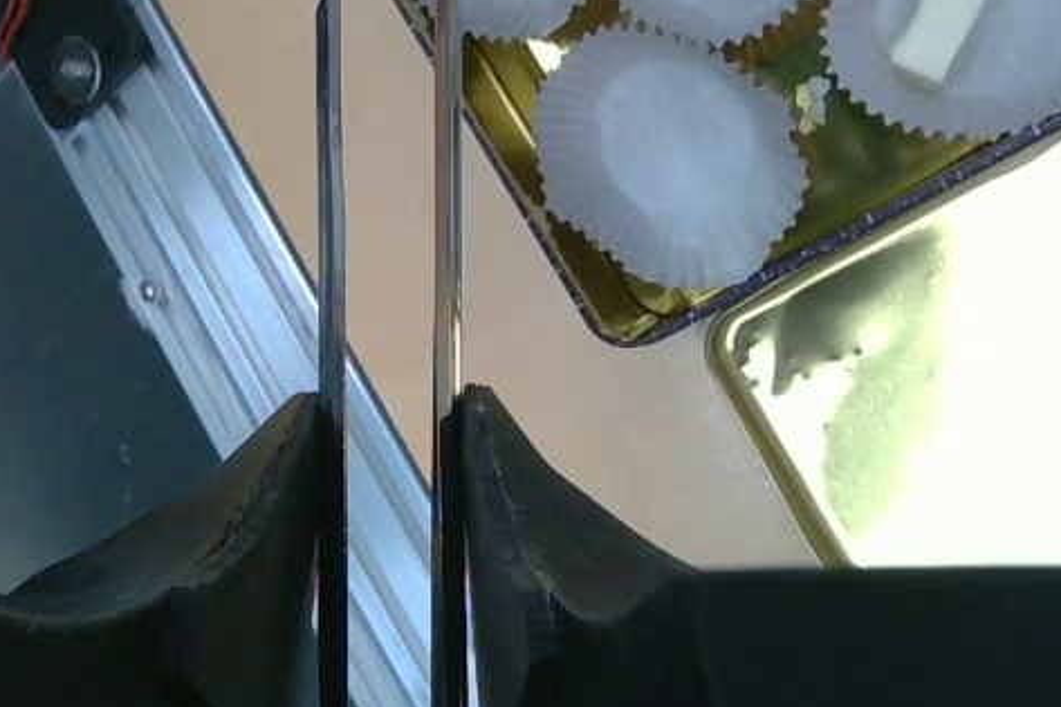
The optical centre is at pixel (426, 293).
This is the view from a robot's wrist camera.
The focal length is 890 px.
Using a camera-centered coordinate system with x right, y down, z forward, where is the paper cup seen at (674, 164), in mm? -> (76, -40, 271)
